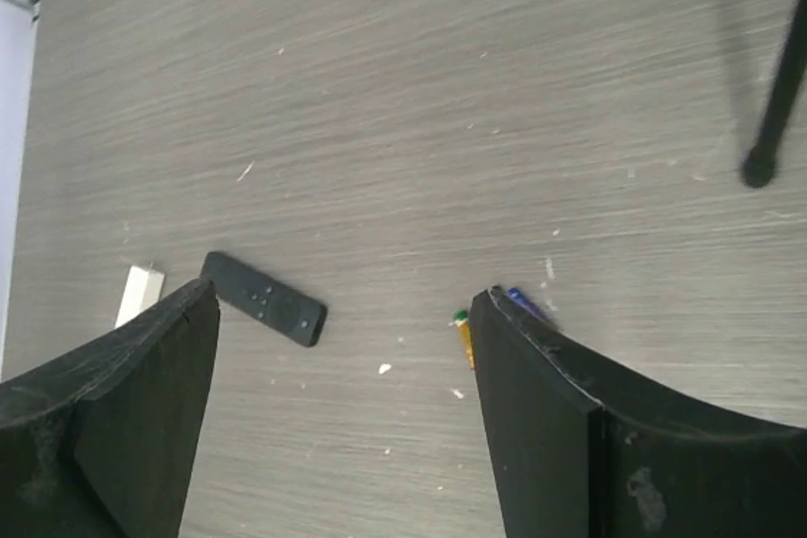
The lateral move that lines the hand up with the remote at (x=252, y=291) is 9.3 centimetres left.
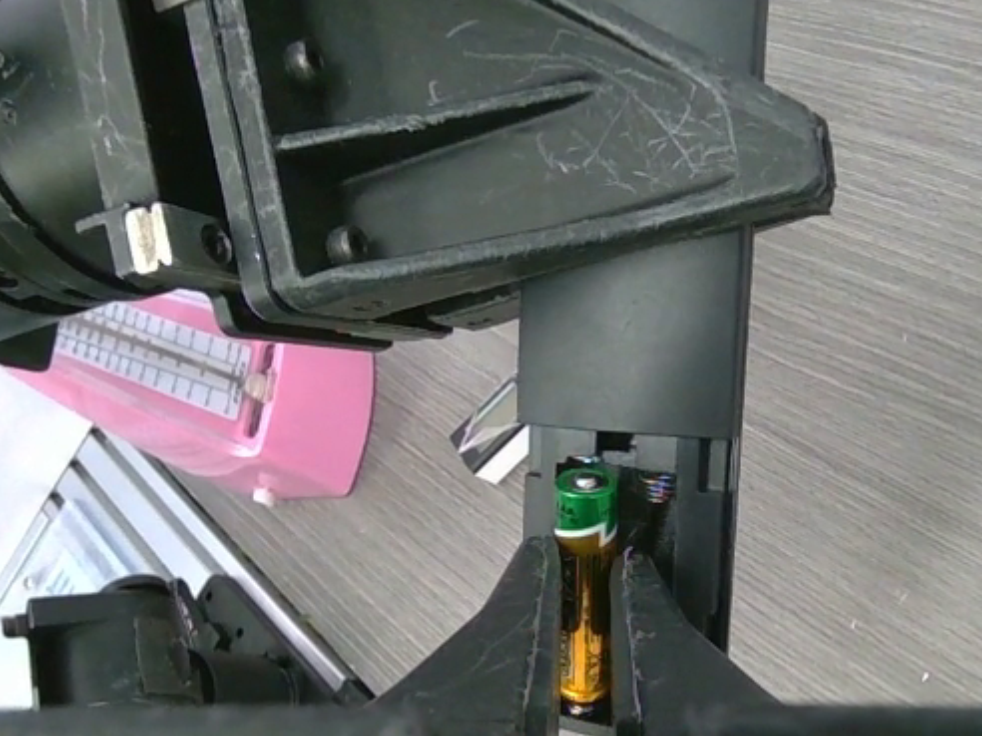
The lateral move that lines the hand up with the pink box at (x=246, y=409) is 19.5 centimetres left.
